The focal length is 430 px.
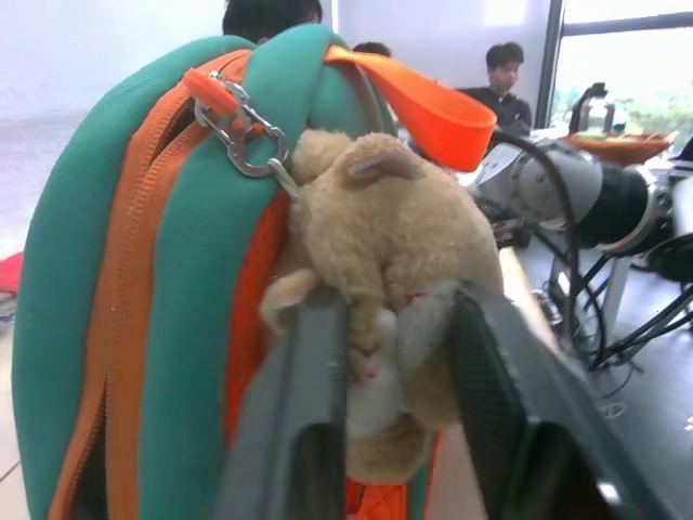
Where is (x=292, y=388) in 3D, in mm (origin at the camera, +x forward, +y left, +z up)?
(63, 8, -19)

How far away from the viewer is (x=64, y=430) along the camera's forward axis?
113 mm

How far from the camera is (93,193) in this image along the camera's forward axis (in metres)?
0.105

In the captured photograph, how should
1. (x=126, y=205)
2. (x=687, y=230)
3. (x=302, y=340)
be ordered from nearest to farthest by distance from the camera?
(x=302, y=340) → (x=126, y=205) → (x=687, y=230)

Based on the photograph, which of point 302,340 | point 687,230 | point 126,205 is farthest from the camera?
point 687,230

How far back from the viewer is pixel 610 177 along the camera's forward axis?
28.5 centimetres

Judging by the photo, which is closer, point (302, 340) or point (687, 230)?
point (302, 340)

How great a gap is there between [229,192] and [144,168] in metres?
0.023

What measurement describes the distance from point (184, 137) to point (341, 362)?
0.235 ft

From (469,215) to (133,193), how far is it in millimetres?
79

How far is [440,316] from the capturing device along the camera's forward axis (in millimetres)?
87

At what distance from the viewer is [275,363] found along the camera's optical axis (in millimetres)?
68

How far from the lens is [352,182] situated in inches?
3.74

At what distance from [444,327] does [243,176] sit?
0.057 metres

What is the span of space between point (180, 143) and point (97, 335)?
0.052 m

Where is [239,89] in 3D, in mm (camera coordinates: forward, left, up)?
(107, 27, 44)

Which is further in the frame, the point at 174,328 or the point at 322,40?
the point at 322,40

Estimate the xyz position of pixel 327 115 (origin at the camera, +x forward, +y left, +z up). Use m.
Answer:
(0.123, 0.005, 0.042)

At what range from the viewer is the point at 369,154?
0.306 feet

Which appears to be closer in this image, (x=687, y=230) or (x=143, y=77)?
(x=143, y=77)

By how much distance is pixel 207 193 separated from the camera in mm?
97

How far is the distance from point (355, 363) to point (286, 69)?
8.3 cm

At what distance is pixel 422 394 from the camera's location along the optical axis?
9.1 cm
